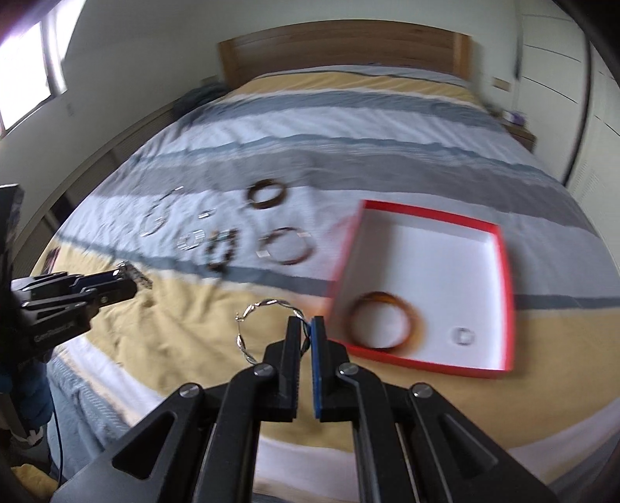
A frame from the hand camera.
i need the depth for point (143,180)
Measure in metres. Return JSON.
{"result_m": 0.592}

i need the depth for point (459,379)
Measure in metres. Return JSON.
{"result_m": 0.185}

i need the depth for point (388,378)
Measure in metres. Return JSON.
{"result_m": 0.203}

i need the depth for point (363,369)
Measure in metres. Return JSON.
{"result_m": 0.077}

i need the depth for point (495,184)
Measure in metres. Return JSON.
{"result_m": 0.387}

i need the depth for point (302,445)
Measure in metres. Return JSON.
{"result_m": 0.172}

